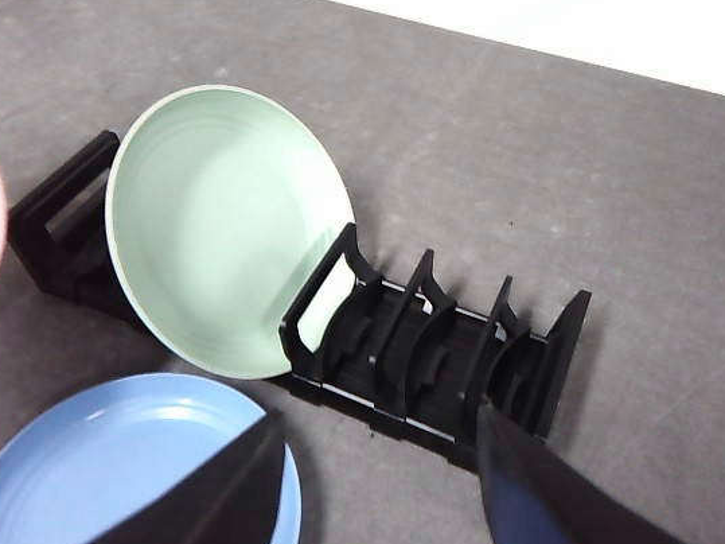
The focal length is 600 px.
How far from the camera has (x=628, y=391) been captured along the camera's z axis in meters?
0.44

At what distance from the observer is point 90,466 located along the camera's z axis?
0.40 meters

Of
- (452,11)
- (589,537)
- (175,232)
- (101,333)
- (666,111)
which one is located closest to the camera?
(589,537)

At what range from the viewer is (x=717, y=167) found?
590 mm

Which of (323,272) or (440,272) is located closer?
(323,272)

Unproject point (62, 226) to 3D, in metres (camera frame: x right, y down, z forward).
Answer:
(-0.234, -0.035, 0.482)

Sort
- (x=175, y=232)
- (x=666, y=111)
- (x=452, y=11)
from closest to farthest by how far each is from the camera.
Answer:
1. (x=175, y=232)
2. (x=666, y=111)
3. (x=452, y=11)

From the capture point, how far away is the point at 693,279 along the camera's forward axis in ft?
1.64

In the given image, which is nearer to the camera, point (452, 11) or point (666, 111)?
point (666, 111)

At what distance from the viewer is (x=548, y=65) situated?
0.70 metres

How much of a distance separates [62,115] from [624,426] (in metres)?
0.60

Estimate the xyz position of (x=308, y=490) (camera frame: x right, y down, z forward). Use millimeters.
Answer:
(-35, 142, 393)

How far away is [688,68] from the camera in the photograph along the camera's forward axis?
663 millimetres

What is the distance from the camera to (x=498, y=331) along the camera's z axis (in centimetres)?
45.0

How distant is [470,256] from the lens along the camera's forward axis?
52.0 centimetres

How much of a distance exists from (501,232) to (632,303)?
0.406ft

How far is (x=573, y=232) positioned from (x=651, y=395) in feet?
0.53

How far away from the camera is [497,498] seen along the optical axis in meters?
0.10

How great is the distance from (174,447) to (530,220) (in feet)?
1.15

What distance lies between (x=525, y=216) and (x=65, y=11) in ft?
2.06

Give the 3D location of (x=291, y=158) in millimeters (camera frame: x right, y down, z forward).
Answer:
(-54, -87, 467)

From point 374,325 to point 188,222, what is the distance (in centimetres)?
15.6

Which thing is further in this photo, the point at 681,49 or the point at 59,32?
the point at 59,32
